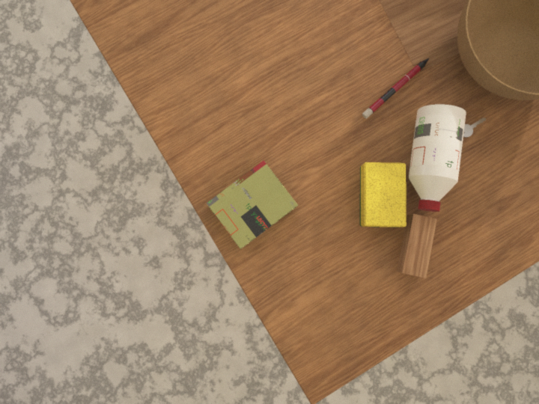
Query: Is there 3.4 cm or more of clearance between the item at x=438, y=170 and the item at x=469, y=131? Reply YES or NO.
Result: NO
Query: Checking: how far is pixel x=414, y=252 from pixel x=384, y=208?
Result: around 7.9 cm
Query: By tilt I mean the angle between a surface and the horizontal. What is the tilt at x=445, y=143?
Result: around 1 deg
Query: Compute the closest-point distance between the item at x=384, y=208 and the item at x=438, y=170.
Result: around 0.5 cm
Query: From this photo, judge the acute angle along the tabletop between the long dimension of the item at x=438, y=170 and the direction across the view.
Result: around 81 deg
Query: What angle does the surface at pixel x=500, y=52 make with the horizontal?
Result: around 0 deg
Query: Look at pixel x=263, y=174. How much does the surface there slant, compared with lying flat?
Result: around 0 deg
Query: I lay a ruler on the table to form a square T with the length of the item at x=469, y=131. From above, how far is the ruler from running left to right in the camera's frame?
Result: around 67 deg
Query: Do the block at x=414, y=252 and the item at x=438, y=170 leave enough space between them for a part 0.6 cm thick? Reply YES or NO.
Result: YES
